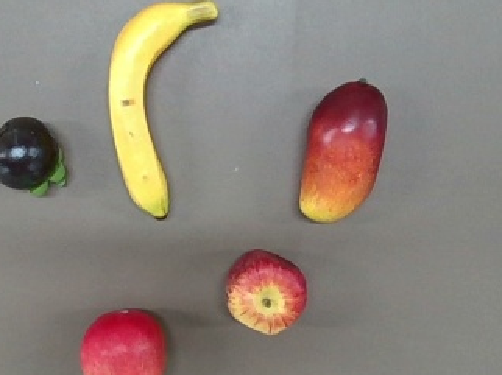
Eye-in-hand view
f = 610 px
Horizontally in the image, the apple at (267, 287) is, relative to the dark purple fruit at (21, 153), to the right.
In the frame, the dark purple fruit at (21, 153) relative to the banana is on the left.
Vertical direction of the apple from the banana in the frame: down
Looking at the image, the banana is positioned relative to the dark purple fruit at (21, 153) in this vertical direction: up.
